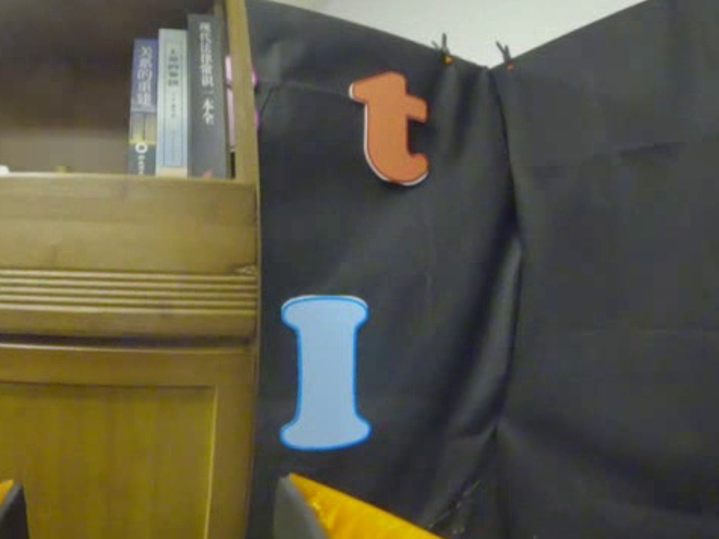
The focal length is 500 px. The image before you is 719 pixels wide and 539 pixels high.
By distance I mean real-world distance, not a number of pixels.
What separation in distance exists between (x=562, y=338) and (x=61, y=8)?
1.14 metres

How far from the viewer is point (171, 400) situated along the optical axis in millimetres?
346

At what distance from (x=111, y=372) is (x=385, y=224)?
72.7cm

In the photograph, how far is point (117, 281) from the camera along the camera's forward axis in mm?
341

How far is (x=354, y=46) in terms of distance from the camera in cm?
111.5

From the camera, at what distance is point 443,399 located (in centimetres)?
96.6

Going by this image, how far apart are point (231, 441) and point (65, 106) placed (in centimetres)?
72.3

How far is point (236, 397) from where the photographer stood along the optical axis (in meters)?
0.37

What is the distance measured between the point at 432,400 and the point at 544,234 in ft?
1.52

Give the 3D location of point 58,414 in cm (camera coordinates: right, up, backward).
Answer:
(-22.0, -12.9, -30.2)

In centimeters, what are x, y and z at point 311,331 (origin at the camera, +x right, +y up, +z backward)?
(-7.9, -11.9, -83.0)

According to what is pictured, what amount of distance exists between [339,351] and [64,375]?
574mm

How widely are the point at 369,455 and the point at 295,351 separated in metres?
0.27

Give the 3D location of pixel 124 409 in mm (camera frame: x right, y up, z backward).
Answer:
(-173, -125, -328)

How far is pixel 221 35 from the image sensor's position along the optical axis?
0.57 metres

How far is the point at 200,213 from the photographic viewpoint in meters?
0.39

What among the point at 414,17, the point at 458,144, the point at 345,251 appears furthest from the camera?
the point at 414,17

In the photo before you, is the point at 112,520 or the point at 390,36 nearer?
the point at 112,520

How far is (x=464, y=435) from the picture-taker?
0.99 m

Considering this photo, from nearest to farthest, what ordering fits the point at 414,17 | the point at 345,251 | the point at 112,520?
the point at 112,520 < the point at 345,251 < the point at 414,17

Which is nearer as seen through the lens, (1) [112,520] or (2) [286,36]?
(1) [112,520]

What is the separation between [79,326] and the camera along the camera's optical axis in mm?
318

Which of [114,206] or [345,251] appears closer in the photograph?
[114,206]
